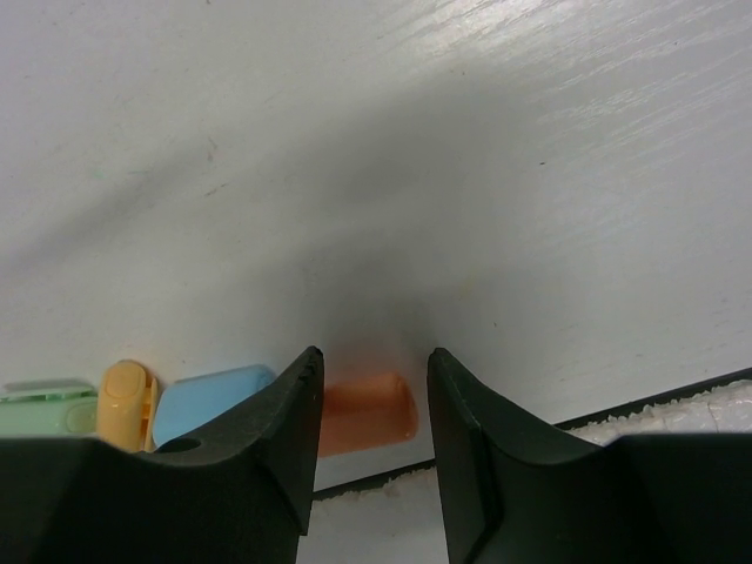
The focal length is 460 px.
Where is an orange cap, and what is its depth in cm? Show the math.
Pixel: (369, 411)
Edges: (357, 380), (370, 448)
Apparent size = √((370 - 357)² + (448 - 380)²) = 69 px
Actual size ≈ 2.3 cm
Depth = focal length · actual size / apparent size = 460 · 2.3 / 69 = 15.3 cm
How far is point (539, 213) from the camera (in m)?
0.126
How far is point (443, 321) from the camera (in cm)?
14.2
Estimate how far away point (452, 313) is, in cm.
14.1
